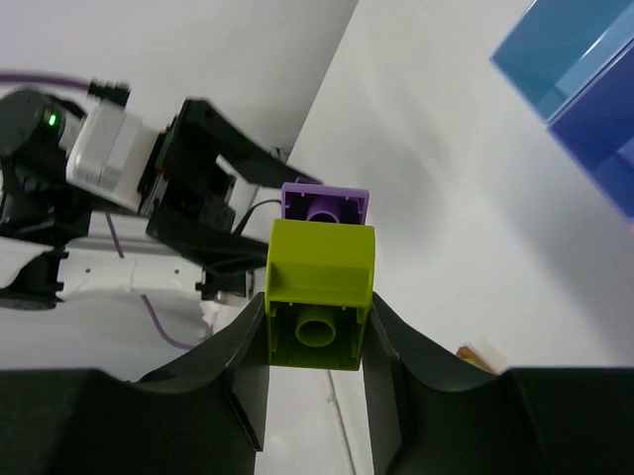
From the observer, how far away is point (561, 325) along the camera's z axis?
10.81 inches

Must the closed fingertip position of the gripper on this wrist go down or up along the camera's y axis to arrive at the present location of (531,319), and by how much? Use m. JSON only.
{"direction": "down", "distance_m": 0.037}

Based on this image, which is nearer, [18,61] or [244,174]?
[244,174]

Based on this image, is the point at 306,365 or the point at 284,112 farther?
the point at 284,112

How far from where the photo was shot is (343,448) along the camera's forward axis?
19.78 inches

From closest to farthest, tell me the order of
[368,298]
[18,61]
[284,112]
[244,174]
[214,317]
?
[368,298]
[244,174]
[18,61]
[284,112]
[214,317]

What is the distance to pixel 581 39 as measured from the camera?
266 millimetres

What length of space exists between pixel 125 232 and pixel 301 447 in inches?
23.39

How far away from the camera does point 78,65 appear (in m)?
0.661

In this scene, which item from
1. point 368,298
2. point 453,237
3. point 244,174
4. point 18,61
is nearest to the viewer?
point 368,298

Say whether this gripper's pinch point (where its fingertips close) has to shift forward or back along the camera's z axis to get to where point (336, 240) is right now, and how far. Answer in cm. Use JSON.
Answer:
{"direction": "back", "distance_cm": 3.0}

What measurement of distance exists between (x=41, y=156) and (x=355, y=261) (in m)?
0.264

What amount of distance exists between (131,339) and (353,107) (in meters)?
1.234

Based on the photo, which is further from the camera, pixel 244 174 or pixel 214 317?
pixel 214 317

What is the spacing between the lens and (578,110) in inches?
8.46

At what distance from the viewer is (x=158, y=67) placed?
0.693 metres

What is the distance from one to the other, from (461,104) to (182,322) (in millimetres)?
1292

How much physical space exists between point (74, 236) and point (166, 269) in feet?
0.768

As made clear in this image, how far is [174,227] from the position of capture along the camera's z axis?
0.856ft

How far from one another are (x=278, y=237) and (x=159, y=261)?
51.5 cm

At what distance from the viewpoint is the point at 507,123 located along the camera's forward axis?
33.0cm

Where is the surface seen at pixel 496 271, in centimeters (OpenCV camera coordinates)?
(14.5, 2.5, 32.6)

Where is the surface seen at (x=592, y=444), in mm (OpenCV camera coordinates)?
(21, 16, 30)

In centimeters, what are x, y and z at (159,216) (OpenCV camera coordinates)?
(-10.7, -1.7, 25.2)

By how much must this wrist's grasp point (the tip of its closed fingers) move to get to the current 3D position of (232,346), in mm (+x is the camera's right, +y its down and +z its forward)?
(-18, 3, -59)

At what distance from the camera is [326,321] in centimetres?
12.3

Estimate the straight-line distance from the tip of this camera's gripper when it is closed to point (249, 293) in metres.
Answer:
0.508
